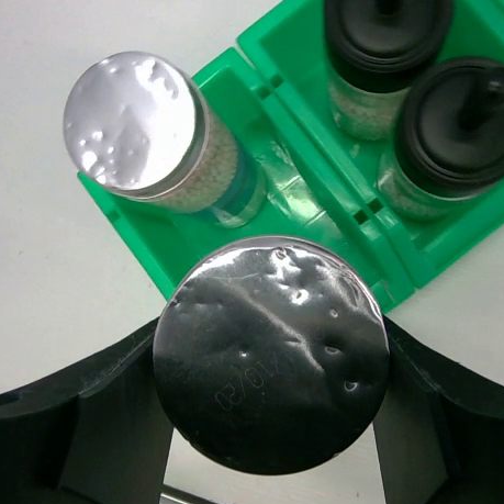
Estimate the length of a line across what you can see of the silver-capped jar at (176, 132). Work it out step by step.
Actual size ≈ 5.1 cm
Endpoints: (131, 198), (202, 96)
Size in the image = √((202 - 131)² + (198 - 96)²) = 124 px
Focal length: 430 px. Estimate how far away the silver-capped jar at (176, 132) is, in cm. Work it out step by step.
Distance = focal length × actual size / size in the image = 430 × 5.1 / 124 = 17.7 cm
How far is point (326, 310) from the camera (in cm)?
10.3
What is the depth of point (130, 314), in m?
0.325
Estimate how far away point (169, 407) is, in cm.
10.5
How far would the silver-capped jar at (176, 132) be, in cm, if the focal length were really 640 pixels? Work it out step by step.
Distance = focal length × actual size / size in the image = 640 × 5.1 / 124 = 26.3 cm
